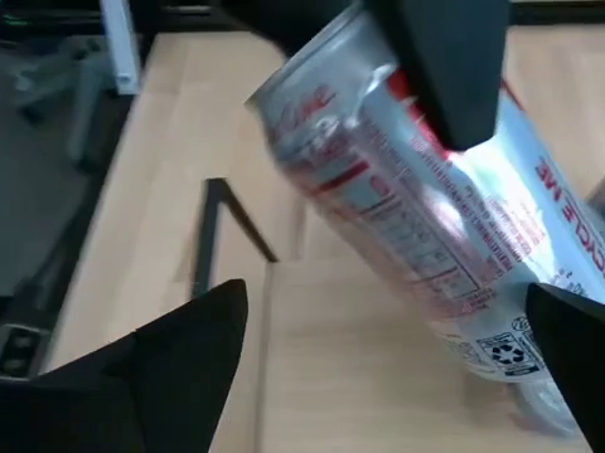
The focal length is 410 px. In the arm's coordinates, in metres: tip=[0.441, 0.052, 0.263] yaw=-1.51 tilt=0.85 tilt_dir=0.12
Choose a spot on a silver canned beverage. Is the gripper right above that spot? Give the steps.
Silver canned beverage: at (415, 201)
Going straight down, the gripper lands at: (398, 296)
Error right in the picture ~ 0.004 m
Error up in the picture ~ 0.014 m
Picture right, in the arm's axes = (cos(yaw), sin(yaw)) = (cos(-1.51), sin(-1.51)) = (0.061, -0.998)
Picture up, in the arm's axes = (-sin(yaw), cos(yaw)) = (0.998, 0.061)
Move = error right * picture right + error up * picture up = 0.004 * (0.061, -0.998) + 0.014 * (0.998, 0.061) = (0.014, -0.003) m
New position = tip + move = (0.441, 0.052) + (0.014, -0.003) = (0.455, 0.049) m
Length of the move = sqrt(0.014**2 + (-0.003)**2) = 0.014 m
Lined up (within 0.02 m)? 0.014 < 0.02, so yes
